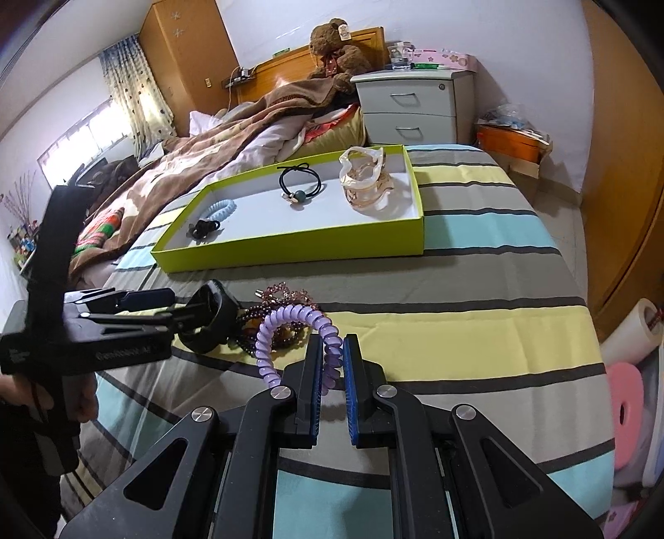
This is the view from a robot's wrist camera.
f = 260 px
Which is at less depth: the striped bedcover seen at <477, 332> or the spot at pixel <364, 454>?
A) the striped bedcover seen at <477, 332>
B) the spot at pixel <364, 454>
B)
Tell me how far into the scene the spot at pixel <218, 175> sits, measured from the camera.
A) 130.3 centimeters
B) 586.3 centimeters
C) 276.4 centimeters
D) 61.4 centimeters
D)
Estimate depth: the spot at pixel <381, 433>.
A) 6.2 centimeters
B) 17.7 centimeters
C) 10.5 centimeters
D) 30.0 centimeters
A)
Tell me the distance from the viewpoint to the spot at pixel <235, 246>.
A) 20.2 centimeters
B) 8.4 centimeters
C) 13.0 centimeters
A)
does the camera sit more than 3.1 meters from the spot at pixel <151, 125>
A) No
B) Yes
A)
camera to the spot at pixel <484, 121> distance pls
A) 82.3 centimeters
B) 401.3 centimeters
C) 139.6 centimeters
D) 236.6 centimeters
A)
